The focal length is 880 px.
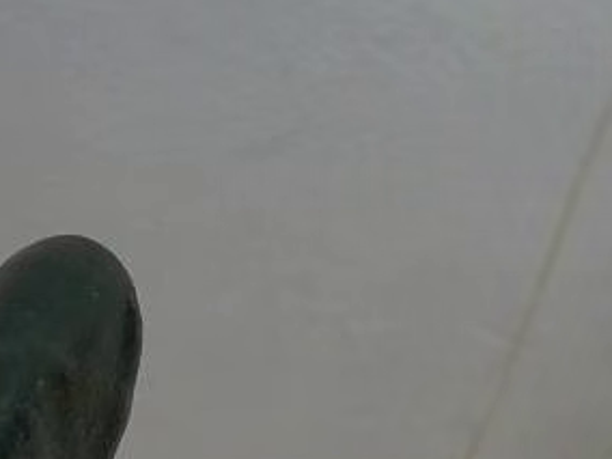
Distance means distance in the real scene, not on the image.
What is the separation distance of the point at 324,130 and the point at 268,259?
100mm

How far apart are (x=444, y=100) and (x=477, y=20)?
5.2 cm

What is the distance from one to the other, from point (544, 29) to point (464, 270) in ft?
0.590

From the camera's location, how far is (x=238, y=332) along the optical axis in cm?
60.7

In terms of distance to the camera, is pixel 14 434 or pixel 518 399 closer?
pixel 14 434

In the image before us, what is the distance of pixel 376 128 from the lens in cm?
53.7

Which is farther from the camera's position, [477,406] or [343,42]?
[477,406]

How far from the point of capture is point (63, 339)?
8.0 cm

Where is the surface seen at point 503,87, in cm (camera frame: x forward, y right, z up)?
(53.9, 12.2, 8.8)

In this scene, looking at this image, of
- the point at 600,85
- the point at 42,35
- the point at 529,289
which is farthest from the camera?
the point at 529,289

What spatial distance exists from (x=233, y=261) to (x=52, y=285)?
483mm

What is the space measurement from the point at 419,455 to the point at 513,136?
30.6 cm

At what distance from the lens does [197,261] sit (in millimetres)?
567

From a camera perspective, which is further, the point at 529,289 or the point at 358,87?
the point at 529,289

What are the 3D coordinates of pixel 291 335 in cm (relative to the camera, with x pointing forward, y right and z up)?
(61.8, -1.1, -7.6)

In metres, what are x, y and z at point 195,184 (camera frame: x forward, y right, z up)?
(0.535, -0.068, 0.027)

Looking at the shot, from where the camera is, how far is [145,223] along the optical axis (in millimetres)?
544

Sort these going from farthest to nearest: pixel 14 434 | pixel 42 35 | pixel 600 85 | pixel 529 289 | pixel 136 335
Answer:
pixel 529 289
pixel 600 85
pixel 42 35
pixel 136 335
pixel 14 434

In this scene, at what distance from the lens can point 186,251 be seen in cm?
56.0

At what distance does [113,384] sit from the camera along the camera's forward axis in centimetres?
9.1

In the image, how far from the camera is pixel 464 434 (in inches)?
28.39

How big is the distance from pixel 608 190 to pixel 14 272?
562 mm

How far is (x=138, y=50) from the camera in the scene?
0.482m
